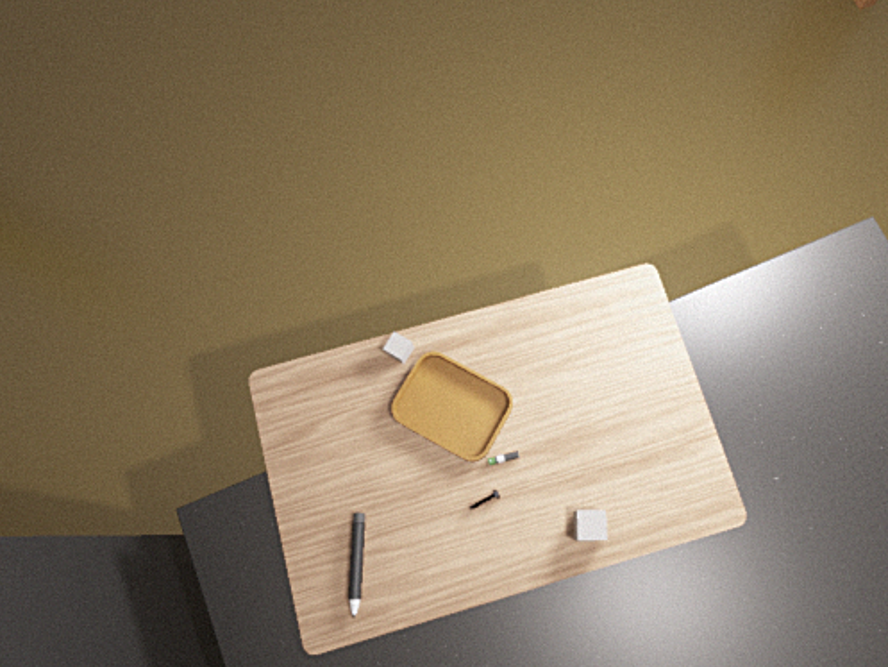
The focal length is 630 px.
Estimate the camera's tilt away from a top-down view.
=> 19 deg.
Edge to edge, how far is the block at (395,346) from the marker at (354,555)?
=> 22 centimetres.
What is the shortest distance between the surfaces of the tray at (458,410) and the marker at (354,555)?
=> 13 centimetres.
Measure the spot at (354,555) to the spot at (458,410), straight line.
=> 24 centimetres.
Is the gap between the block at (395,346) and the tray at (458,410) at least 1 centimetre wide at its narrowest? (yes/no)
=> Yes.
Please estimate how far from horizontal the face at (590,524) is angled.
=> 0 deg.
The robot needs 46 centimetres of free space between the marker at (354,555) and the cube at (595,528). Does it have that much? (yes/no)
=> No.
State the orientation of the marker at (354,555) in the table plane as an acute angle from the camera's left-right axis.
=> 88 deg.
